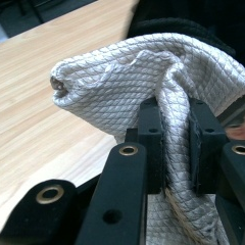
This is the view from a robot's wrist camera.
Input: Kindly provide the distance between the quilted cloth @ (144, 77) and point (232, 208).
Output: 0.066 meters
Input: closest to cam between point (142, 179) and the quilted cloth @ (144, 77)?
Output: Point (142, 179)
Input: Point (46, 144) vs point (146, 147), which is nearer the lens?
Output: Point (146, 147)
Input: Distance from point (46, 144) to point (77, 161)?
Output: 0.042 meters
